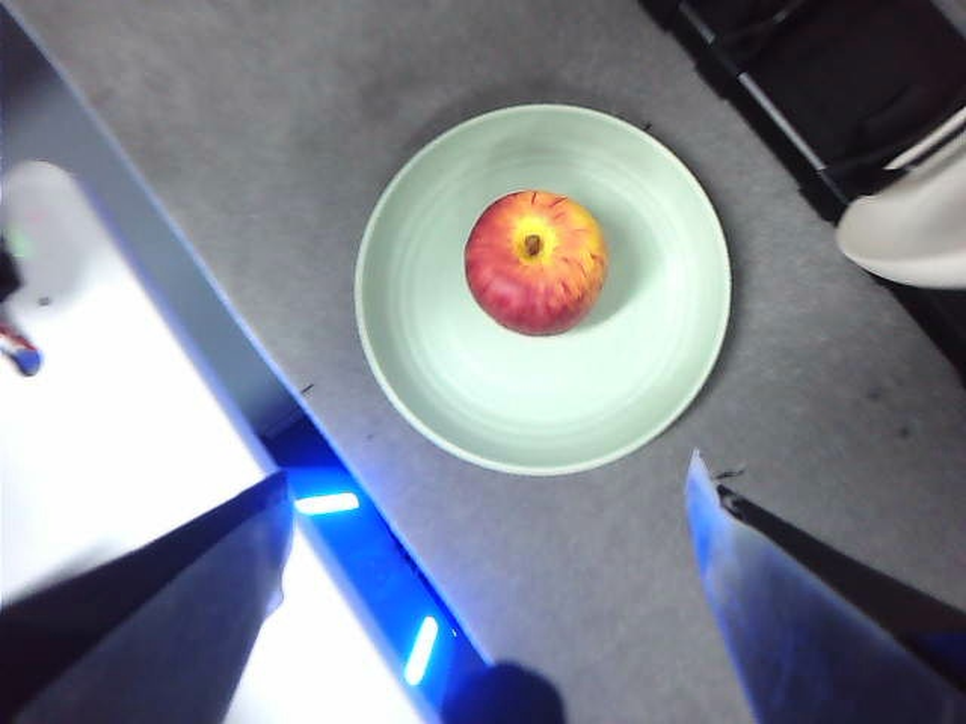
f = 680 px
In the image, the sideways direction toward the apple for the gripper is right.
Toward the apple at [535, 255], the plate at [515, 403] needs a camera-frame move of 0.007 metres to the right, 0.073 metres up and 0.065 metres back.
